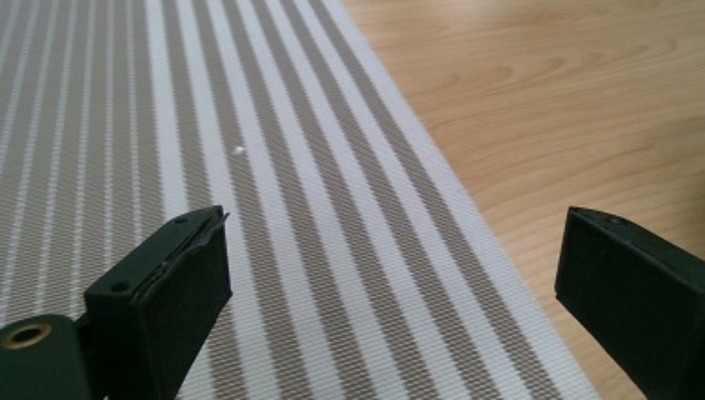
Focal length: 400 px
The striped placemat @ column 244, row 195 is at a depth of 0.200m.
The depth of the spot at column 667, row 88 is 0.286m.
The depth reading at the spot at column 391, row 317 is 0.166m.
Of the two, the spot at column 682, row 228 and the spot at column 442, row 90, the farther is the spot at column 442, row 90.
